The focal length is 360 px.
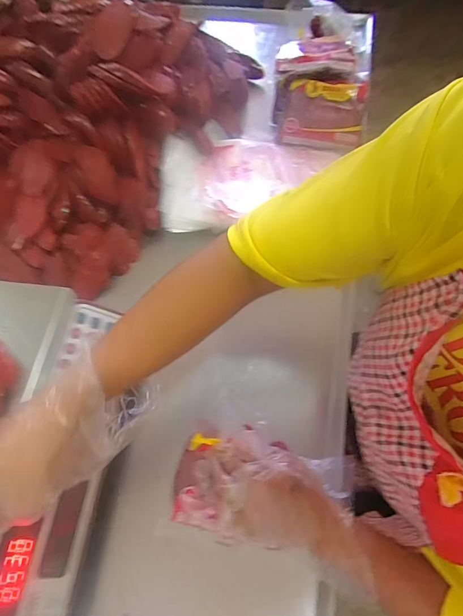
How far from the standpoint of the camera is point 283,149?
603 millimetres

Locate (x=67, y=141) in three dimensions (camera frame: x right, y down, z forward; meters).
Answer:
(-0.241, -0.244, 0.528)

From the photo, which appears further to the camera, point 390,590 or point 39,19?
point 39,19

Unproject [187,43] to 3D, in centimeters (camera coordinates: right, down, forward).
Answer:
(-7.1, -43.1, 58.6)

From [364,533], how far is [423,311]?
219 millimetres

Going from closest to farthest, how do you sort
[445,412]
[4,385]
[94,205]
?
[445,412]
[4,385]
[94,205]

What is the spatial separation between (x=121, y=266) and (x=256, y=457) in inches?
13.34

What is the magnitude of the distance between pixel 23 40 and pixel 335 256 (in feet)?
1.90

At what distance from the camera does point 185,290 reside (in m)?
0.29

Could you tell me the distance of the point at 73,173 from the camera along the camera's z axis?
517 mm

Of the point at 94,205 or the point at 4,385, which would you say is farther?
the point at 94,205

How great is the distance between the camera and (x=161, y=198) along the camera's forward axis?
0.55 metres

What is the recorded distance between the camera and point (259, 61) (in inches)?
28.84

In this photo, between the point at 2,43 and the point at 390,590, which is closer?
the point at 390,590

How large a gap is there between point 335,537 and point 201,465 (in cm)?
15.5

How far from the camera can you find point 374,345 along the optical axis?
0.977 ft

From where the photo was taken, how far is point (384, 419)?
30.0 centimetres

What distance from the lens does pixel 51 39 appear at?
54.3 centimetres

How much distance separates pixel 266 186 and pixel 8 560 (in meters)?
0.54

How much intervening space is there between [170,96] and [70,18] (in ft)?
0.61

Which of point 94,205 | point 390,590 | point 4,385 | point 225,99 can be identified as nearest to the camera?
point 390,590

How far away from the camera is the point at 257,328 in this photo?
1.917 ft

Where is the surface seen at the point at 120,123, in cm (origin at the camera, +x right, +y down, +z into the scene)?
(-15.6, -26.0, 50.5)
